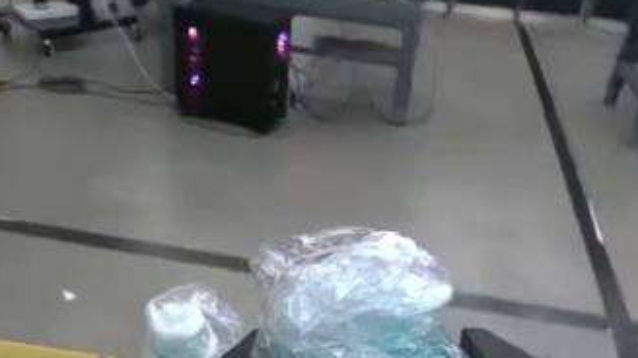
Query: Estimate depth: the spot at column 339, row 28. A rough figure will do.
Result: 319 centimetres or so.
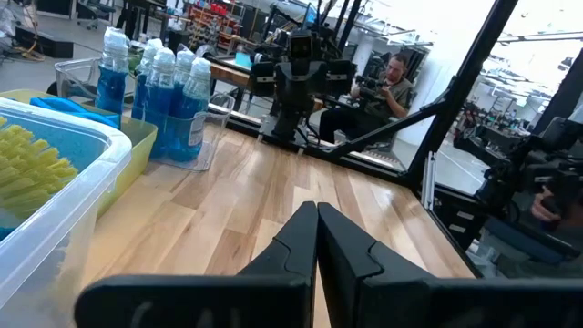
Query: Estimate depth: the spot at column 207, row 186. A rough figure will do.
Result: 41 centimetres or so.
